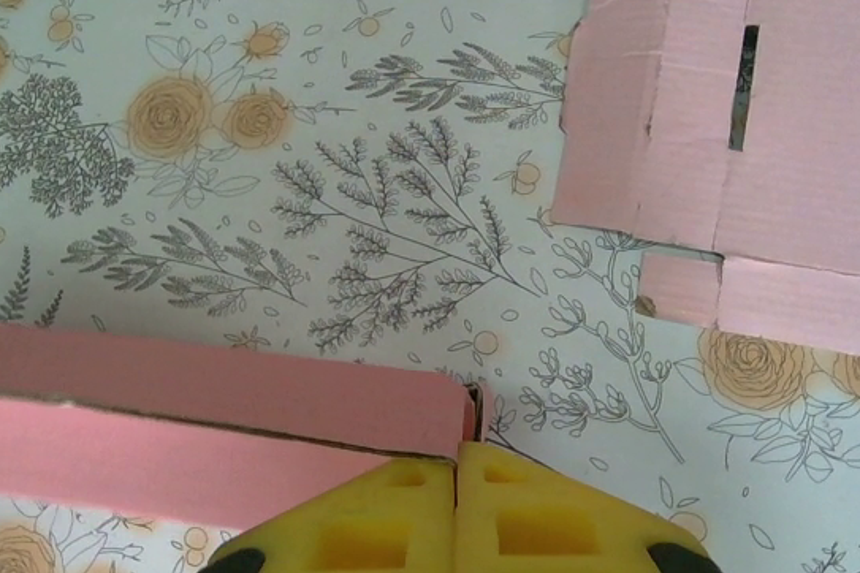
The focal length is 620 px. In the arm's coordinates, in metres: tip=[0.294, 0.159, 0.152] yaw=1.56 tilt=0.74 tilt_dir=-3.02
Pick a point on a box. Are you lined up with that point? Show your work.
Box: pixel (799, 22)
Spot straight below the gripper: (497, 449)
Offset right in the picture ~ 0.122 m
Offset up in the picture ~ 0.153 m
Picture right, in the arm's axes = (cos(yaw), sin(yaw)) = (cos(1.56), sin(1.56)) = (0.011, 1.000)
Picture up, in the arm's axes = (-sin(yaw), cos(yaw)) = (-1.000, 0.011)
Move = offset right * picture right + offset up * picture up = 0.122 * (0.011, 1.000) + 0.153 * (-1.000, 0.011) = (-0.152, 0.124) m
Target = tip + move = (0.294, 0.159) + (-0.152, 0.124) = (0.142, 0.283) m
Length of the move = sqrt((-0.152)**2 + 0.124**2) = 0.196 m
Lined up (within 0.02 m)? 0.196 >= 0.02, so no
